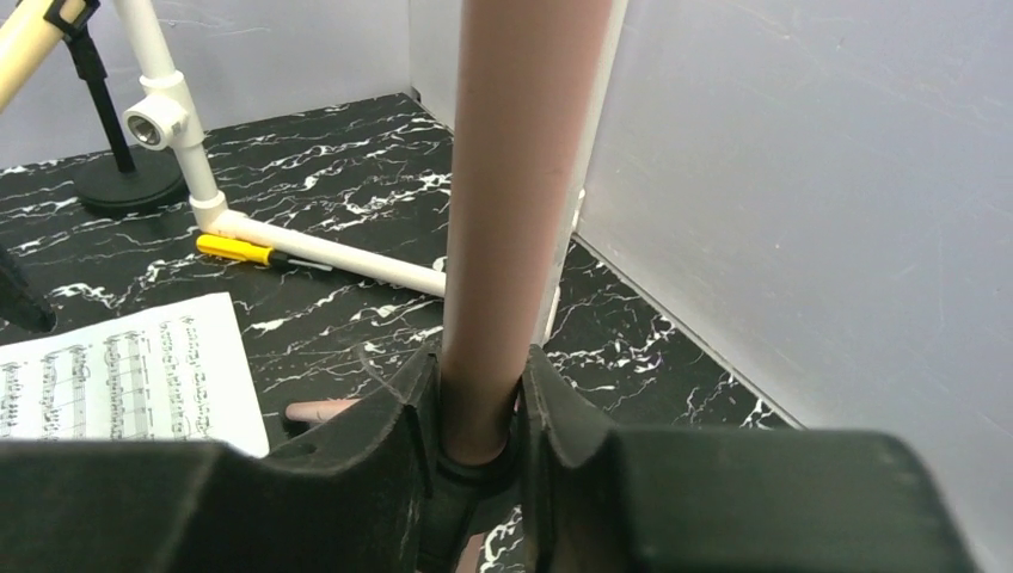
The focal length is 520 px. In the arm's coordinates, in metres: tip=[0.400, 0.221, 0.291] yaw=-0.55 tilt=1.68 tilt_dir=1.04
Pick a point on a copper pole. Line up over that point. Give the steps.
Copper pole: pixel (529, 38)
Going straight down, the gripper lands: below the image
Error right in the image ≈ -0.002 m
Error up in the image ≈ -0.021 m, ignoring height (the point only appears above the landing spot because of the viewpoint)
Image right, in the arm's axes = (cos(yaw), sin(yaw)) = (cos(-0.55), sin(-0.55)) = (0.853, -0.523)
Image up, in the arm's axes = (-sin(yaw), cos(yaw)) = (0.523, 0.853)
Move = error right × image right + error up × image up = -0.002 × (0.853, -0.523) + (-0.021) × (0.523, 0.853) = (-0.013, -0.017) m
Goal = tip + move = (0.400, 0.221) + (-0.013, -0.017) = (0.387, 0.204) m
Length of the move = √((-0.013)² + (-0.017)²) = 0.021 m
Lined up to begin with (within 0.02 m)? 0.021 ≥ 0.02, so no
